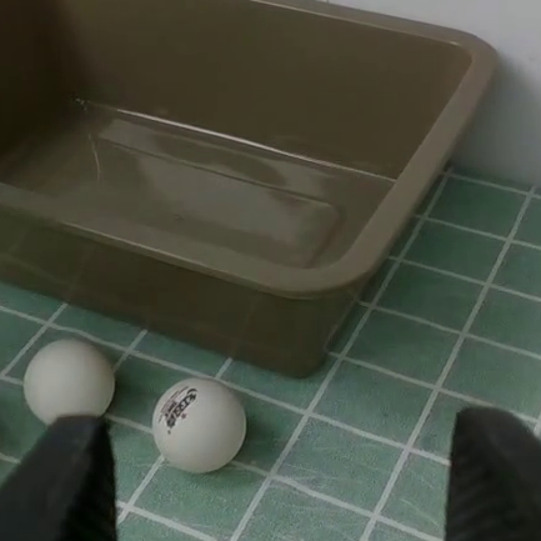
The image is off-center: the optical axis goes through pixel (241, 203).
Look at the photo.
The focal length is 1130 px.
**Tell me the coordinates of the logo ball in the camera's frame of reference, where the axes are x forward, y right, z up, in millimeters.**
478, -18, -93

